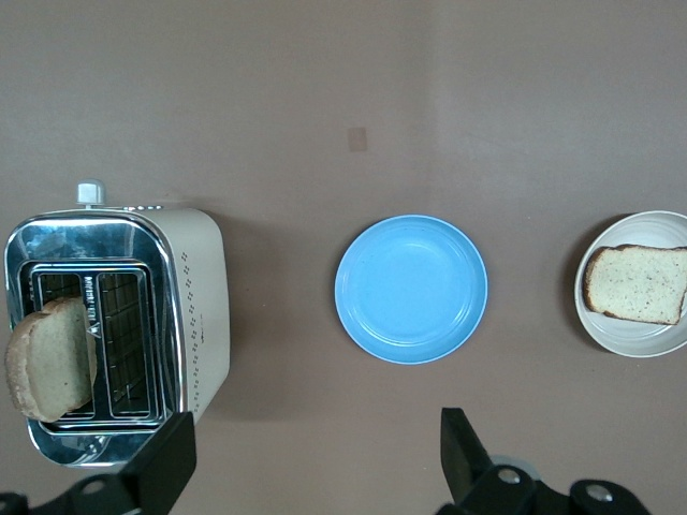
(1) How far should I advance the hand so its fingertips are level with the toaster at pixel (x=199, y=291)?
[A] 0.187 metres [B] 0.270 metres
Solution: B
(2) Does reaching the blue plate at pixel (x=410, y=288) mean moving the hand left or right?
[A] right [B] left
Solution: A
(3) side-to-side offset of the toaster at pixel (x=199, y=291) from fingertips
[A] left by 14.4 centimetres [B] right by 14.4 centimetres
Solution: A
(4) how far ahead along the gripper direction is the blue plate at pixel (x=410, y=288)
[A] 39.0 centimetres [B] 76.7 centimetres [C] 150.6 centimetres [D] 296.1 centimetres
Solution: A
